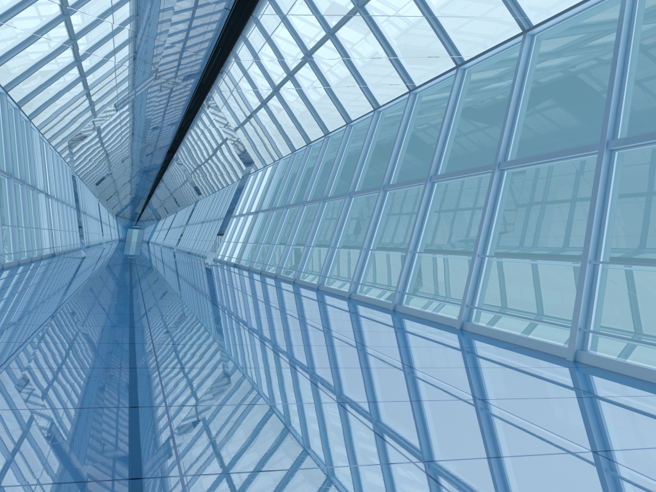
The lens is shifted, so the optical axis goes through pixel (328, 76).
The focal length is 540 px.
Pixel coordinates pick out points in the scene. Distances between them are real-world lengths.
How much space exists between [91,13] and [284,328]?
16.6 ft

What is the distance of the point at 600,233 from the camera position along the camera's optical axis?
5.80 m

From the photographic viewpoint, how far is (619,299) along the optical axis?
4428 cm

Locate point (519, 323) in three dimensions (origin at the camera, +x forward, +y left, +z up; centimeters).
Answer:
(3961, -1397, -1798)

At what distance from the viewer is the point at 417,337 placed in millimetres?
6149

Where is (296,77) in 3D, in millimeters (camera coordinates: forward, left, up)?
(9984, 572, -16)

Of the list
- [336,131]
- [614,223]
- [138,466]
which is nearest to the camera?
[138,466]

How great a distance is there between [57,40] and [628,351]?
4982cm

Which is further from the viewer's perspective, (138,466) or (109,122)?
(109,122)

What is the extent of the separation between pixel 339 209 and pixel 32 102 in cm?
1969

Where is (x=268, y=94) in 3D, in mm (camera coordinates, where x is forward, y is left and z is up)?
(11029, 1218, -356)

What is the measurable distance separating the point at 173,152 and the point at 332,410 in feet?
52.3

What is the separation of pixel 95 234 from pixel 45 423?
39173mm

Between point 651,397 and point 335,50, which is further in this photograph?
point 335,50

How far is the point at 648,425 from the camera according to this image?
3.25 metres

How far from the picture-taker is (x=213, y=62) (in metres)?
8.89

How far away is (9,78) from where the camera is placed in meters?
13.3

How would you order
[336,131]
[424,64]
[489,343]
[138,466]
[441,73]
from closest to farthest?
[138,466], [489,343], [424,64], [441,73], [336,131]

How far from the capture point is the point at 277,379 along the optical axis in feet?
12.3

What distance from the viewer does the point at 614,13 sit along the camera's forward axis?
52.5 meters

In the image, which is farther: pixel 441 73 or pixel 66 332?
pixel 441 73

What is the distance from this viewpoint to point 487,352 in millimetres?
5476

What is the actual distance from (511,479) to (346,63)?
7408 mm
